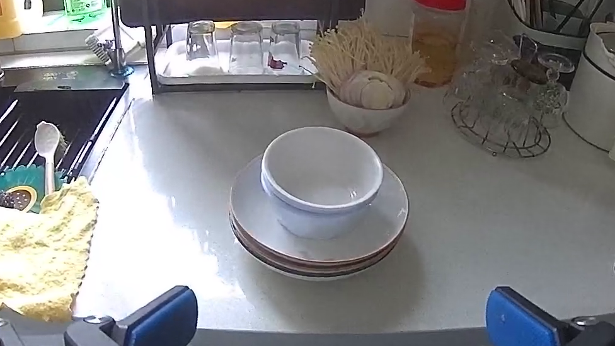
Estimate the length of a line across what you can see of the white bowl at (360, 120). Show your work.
Physical size ≈ 9.3 cm
Edge pixels: (331, 111), (400, 116)
Size in the image = √((400 − 331)² + (116 − 111)²) = 69 px
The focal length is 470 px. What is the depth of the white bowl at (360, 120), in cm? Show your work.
Depth = focal length × physical size ÷ size in the image = 470 × 9.3 ÷ 69 = 63.3 cm
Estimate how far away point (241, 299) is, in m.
0.437
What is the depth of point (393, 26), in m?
0.850
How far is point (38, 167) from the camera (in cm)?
65.2
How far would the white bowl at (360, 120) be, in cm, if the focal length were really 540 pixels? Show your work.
Depth = focal length × physical size ÷ size in the image = 540 × 9.3 ÷ 69 = 72.8 cm
